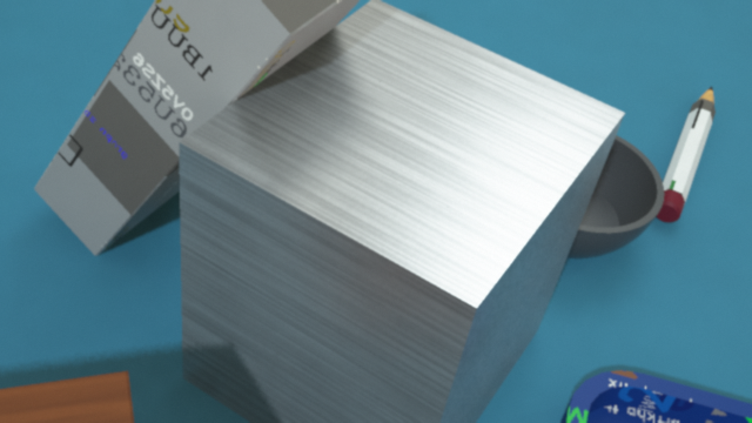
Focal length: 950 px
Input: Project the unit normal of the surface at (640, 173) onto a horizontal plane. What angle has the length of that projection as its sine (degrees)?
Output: 82 degrees
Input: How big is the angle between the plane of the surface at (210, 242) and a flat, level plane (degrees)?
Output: 90 degrees
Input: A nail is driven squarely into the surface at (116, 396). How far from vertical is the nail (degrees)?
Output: 0 degrees
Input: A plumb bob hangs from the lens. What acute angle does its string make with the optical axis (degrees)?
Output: 46 degrees
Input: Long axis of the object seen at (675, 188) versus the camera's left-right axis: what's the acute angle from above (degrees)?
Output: 65 degrees
